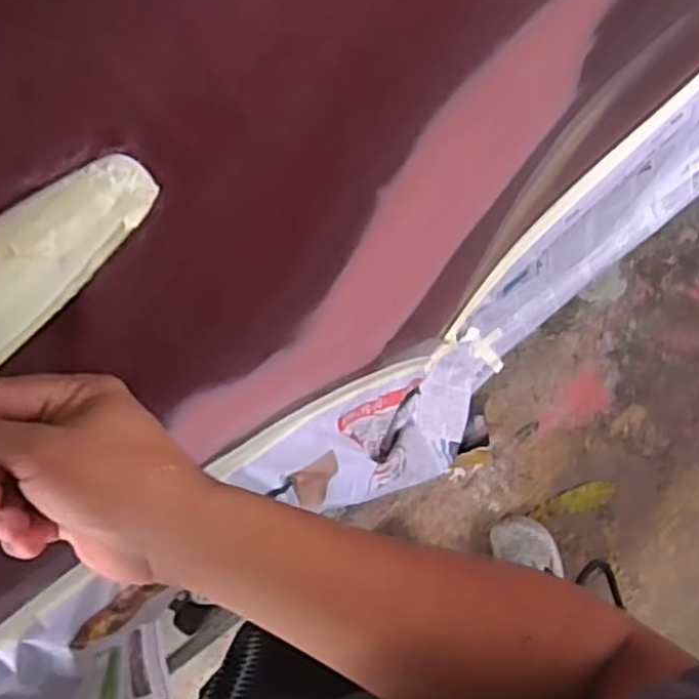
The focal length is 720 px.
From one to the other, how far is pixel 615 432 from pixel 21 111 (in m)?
1.280

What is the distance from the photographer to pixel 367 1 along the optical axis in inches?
14.14

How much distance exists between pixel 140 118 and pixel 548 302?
837 mm

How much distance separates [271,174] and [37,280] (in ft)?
0.390

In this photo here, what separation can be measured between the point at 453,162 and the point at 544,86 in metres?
0.092

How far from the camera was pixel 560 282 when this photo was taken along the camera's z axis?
3.441ft

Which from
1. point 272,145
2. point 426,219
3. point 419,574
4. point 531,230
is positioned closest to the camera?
point 419,574

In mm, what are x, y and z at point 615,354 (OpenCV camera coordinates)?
(557, 12, 1408)

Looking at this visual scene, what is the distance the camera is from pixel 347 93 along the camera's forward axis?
15.07 inches

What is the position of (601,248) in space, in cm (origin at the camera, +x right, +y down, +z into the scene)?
(39.1, -15.0, 105.9)

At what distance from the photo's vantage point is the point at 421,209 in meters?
0.491

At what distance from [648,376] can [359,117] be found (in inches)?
46.68

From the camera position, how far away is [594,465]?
4.495 ft

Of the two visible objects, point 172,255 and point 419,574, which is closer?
point 419,574

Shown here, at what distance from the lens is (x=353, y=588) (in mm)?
334

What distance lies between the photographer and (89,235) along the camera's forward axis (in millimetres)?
332

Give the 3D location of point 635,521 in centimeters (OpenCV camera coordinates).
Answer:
(57.9, 34.5, 132.8)

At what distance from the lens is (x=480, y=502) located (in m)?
1.401

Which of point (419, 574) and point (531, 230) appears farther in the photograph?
point (531, 230)

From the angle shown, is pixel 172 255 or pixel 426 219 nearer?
pixel 172 255

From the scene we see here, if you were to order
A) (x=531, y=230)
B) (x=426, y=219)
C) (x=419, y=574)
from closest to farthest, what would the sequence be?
(x=419, y=574) < (x=426, y=219) < (x=531, y=230)

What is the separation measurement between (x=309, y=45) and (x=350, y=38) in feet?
0.078

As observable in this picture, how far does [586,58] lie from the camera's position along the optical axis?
519mm
